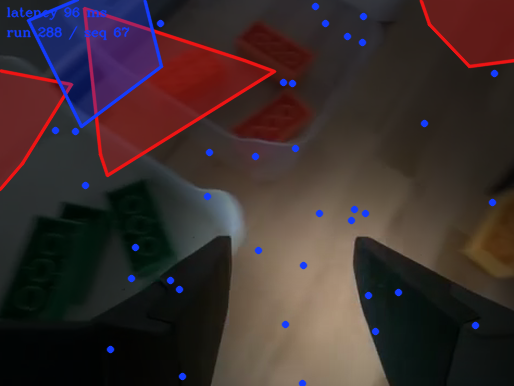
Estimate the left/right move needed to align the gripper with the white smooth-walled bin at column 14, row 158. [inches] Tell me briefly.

Something like 8.2 inches left.

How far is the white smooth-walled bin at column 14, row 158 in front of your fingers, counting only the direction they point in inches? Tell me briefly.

Around 6.6 inches to go.

